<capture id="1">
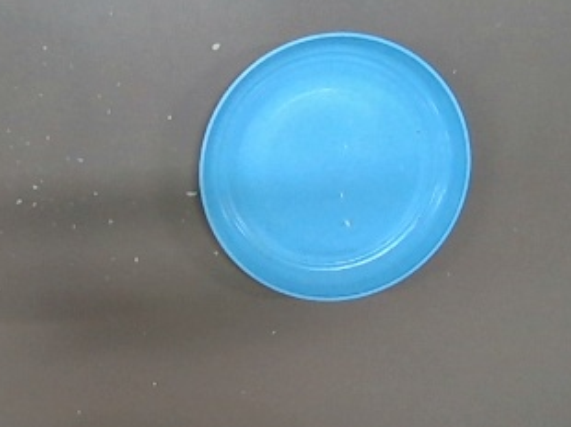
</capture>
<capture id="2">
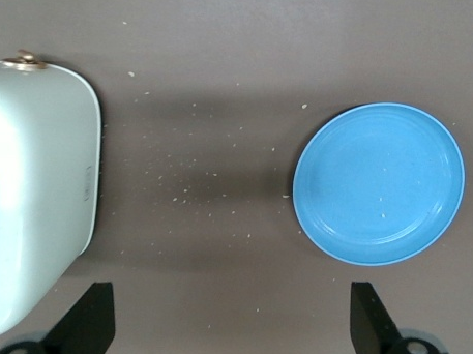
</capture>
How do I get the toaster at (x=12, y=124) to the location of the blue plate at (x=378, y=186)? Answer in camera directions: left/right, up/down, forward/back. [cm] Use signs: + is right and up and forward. +32.9, -6.8, +18.3
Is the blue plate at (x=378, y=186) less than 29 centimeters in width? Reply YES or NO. YES
